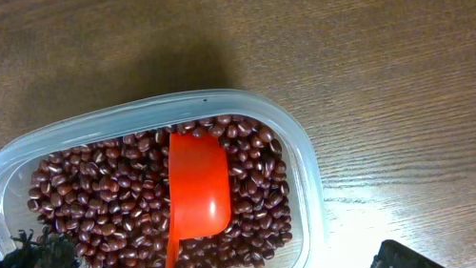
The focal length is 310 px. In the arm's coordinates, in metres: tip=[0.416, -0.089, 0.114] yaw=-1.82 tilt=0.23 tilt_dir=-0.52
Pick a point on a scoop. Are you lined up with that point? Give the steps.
Scoop: pixel (199, 192)
Where the gripper would land: (222, 187)
Error right in the image ≈ -0.011 m
Error up in the image ≈ -0.001 m
Image right, in the arm's axes = (cos(yaw), sin(yaw)) = (cos(-1.82), sin(-1.82)) = (-0.247, -0.969)
Image up, in the arm's axes = (-sin(yaw), cos(yaw)) = (0.969, -0.247)
Move = error right × image right + error up × image up = -0.011 × (-0.247, -0.969) + (-0.001) × (0.969, -0.247) = (0.002, 0.011) m
Goal = tip + move = (0.416, -0.089) + (0.002, 0.011) = (0.418, -0.078) m
Length of the move = √(0.002² + 0.011²) = 0.011 m
Lined up (within 0.02 m)? 0.011 < 0.02, so yes
